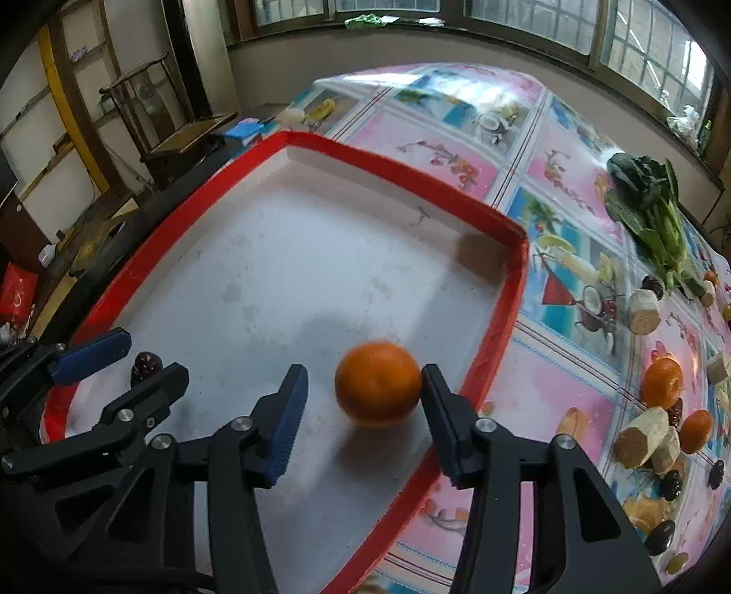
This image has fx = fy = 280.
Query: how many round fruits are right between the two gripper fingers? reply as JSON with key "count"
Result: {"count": 1}
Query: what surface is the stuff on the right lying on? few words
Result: table with a colorful patterned cloth
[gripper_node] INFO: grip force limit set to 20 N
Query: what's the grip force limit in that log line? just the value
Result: 20 N
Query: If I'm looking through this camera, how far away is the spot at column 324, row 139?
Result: around 17.1 centimeters
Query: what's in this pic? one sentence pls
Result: A black gripper is reaching for an orange fruit in a white tray with a red rim, with leafy greens and other produce on a patterned tablecloth to the right.
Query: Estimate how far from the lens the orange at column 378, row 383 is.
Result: around 9.8 centimeters
